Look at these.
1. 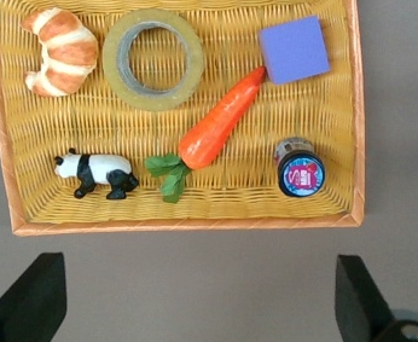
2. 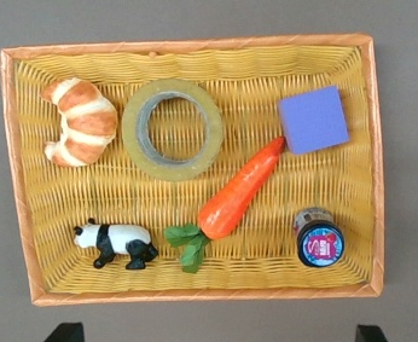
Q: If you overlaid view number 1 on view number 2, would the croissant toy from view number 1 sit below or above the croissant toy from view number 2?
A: above
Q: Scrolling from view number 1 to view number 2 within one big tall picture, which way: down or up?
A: up
